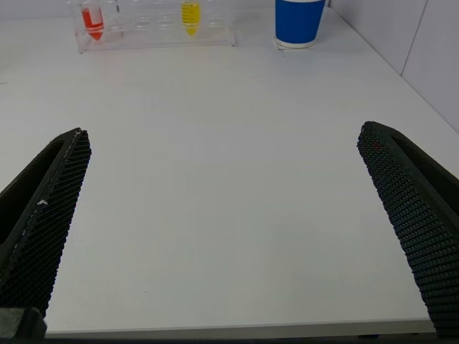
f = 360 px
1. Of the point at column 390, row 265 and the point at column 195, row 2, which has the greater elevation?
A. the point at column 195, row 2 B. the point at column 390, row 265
A
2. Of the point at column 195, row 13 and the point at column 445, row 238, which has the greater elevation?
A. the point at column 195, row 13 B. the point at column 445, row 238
B
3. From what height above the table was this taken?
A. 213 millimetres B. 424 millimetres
A
